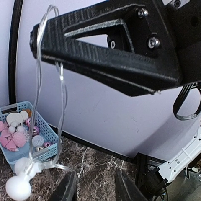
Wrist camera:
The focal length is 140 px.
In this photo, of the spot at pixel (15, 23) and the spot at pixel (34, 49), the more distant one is the spot at pixel (15, 23).
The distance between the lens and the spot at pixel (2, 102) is 65 cm.
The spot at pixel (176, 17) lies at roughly 7 cm from the camera.
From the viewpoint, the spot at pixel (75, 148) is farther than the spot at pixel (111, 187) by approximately 12 cm.
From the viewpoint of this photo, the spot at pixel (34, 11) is 48 cm away.
